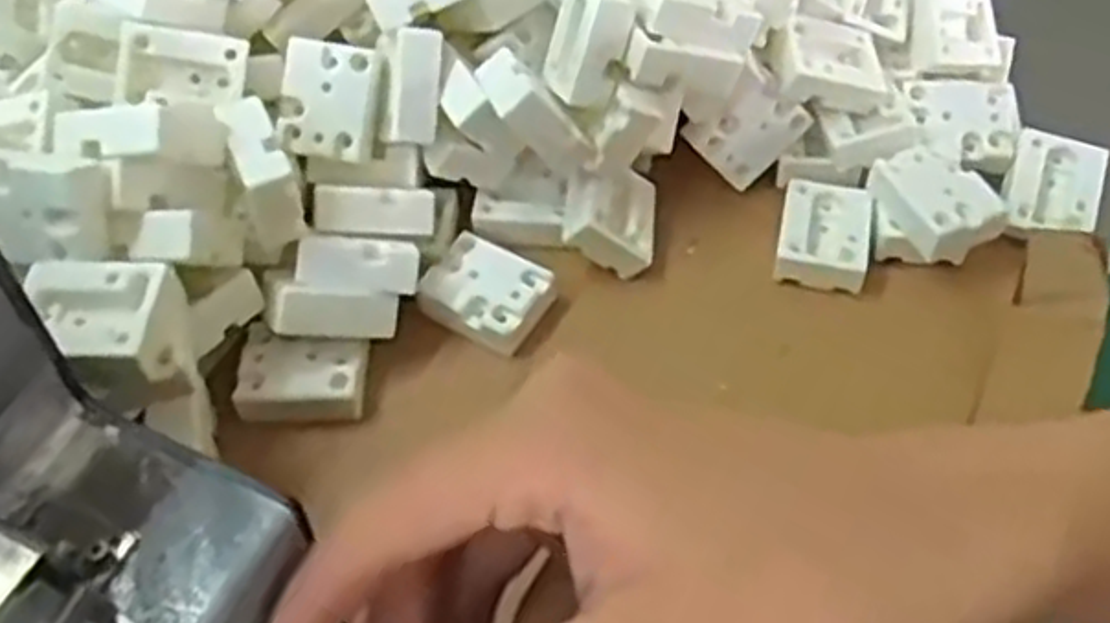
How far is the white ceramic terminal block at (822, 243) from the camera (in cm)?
36.7
